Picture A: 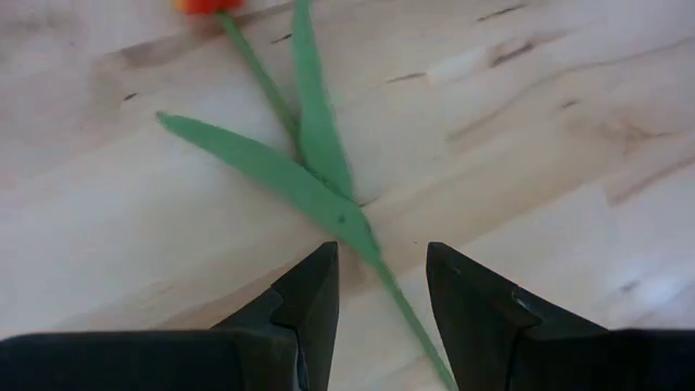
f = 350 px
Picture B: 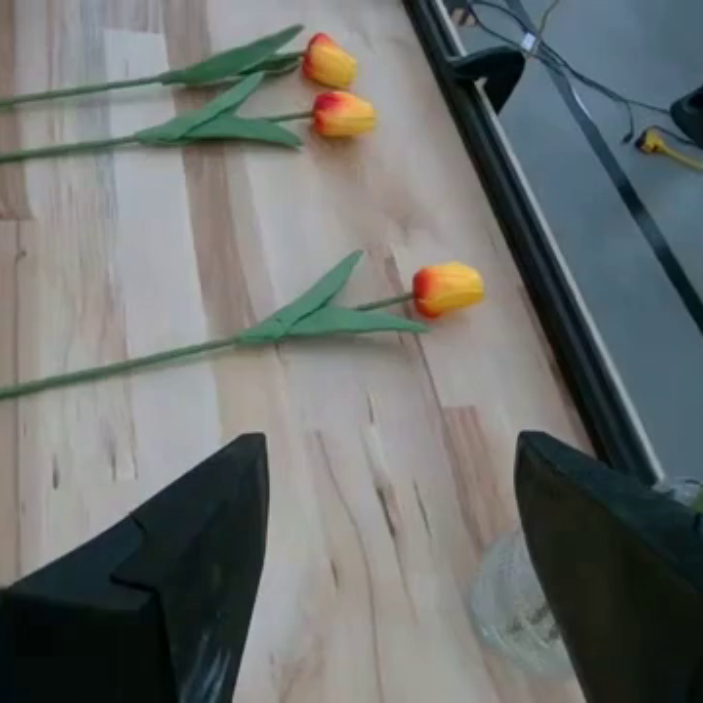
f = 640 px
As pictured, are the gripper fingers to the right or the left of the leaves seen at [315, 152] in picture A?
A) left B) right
B
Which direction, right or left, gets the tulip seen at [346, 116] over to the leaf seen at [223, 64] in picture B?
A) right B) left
B
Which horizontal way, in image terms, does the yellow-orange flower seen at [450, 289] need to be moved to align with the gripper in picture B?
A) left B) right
A
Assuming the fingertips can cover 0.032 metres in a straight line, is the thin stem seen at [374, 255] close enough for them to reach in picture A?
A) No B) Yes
A
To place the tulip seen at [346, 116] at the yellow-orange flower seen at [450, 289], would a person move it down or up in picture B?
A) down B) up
A
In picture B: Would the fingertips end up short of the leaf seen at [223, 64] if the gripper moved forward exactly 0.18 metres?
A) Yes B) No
A
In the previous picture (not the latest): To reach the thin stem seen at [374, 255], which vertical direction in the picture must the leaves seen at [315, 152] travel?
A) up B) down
B
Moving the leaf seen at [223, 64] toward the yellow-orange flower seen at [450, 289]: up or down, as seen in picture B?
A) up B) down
B
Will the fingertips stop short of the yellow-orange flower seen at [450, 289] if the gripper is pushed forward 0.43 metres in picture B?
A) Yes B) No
B
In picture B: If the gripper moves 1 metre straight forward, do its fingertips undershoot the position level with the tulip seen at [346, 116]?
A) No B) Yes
A
